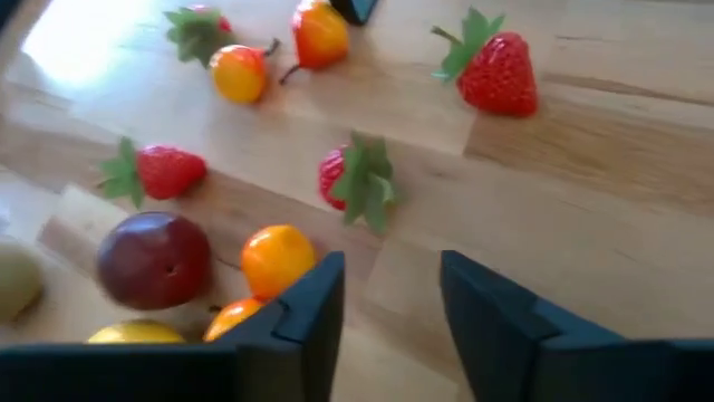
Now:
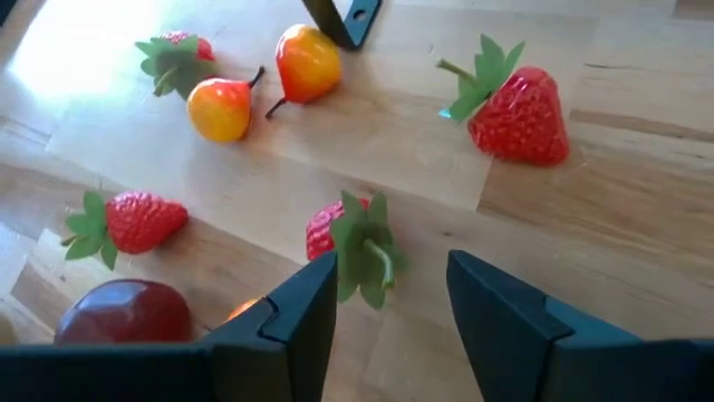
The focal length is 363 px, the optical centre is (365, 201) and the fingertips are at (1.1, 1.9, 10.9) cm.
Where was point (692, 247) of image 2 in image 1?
[637, 179]
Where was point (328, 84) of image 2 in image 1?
[337, 52]
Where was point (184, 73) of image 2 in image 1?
[204, 43]
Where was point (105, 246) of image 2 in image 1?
[135, 189]
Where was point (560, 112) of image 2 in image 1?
[531, 68]
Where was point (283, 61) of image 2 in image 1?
[299, 30]
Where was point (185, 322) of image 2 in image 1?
[206, 255]
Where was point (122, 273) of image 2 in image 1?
[151, 208]
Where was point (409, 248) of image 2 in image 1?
[406, 187]
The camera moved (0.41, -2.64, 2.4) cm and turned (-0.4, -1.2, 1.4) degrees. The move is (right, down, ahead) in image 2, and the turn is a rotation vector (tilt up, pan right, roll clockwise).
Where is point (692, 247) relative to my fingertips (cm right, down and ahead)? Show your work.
Match in image 1: (637, 179)
Lens distortion: small
Without the rotation = (637, 179) rotated by (0.4, 1.2, -1.4) degrees = (649, 169)
Shift in y = 169 − 247 = -78 px
Pixels from centre = 169 − 201 = -32 px
Depth = (focal length × move down − pixels from centre × move ahead) / shift = (363 × (-2.64) − (-32) × 2.4) / (-78) = (-958.32 − (-76.8)) / (-78) = -881.52 / (-78) = 11.3 cm
Right of the camera = (x − centre x) × depth / focal length = (692 − 365) × 11.3 / 363 = 10.2 cm
Down from the camera = (y − centre y) × depth / focal length = (247 − 201) × 11.3 / 363 = 1.4 cm
From the fingertips = (right, down, depth) − fingertips = (10.2, 1.4, 11.3) − (1.1, 1.9, 10.9) = (9.1, -0.5, 0.4) cm
If I closed now, would that point be between the fingertips? no
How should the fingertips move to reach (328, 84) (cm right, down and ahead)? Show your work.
Match in image 1: (337, 52)
Lens distortion: small
Without the rotation = (337, 52) rotated by (0.4, 1.2, -1.4) degrees = (341, 50)
Shift in y = 50 − 84 = -34 px
Pixels from centre = 50 − 201 = -151 px
Depth = (focal length × move down − pixels from centre × move ahead) / shift = (363 × (-2.64) − (-151) × 2.4) / (-34) = (-958.32 − (-362.4)) / (-34) = -595.92 / (-34) = 17.5 cm
Right of the camera = (x − centre x) × depth / focal length = (328 − 365) × 17.5 / 363 = -1.8 cm
Down from the camera = (y − centre y) × depth / focal length = (84 − 201) × 17.5 / 363 = -5.6 cm
From the fingertips = (right, down, depth) − fingertips = (-1.8, -5.6, 17.5) − (1.1, 1.9, 10.9) = (-2.9, -7.5, 6.6) cm
If I closed now, would that point be between the fingertips? no
